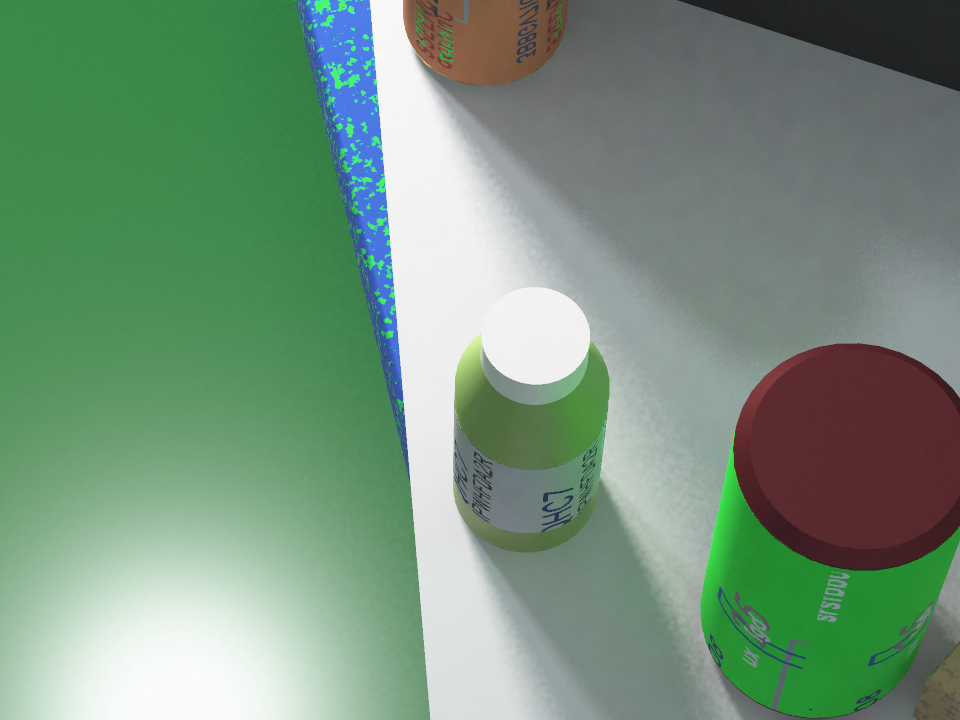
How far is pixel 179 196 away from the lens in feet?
6.394

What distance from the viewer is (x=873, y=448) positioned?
853 millimetres

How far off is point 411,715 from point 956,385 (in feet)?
2.790

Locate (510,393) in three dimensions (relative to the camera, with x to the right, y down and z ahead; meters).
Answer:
(0.008, 0.009, 0.891)

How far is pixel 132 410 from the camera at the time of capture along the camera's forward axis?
6.186ft

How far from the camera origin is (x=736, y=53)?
3.442 feet

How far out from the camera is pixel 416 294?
100.8 cm

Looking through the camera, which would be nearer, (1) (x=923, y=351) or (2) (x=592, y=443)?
(2) (x=592, y=443)

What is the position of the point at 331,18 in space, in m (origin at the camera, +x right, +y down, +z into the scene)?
(-0.048, -0.111, 1.054)

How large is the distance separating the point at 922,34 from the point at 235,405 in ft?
3.014

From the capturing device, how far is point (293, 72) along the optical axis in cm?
198.9

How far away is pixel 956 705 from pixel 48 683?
971 millimetres

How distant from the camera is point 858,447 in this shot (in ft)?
2.799

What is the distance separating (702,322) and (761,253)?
0.031m

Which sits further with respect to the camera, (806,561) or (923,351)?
(923,351)

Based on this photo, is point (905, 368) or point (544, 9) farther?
point (544, 9)

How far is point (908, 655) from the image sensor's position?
0.927 meters
